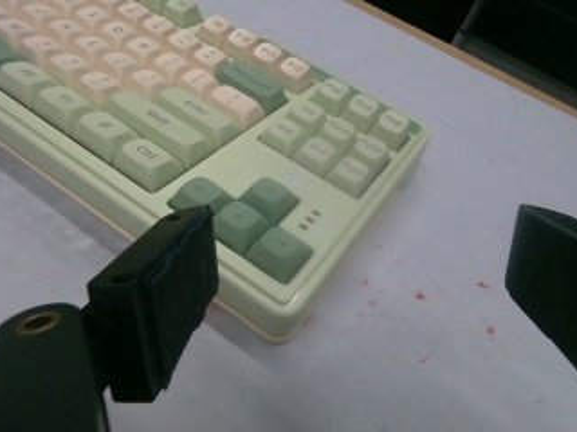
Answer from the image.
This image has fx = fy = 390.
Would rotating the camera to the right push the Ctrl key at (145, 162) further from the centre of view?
yes
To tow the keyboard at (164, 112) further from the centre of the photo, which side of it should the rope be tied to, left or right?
left
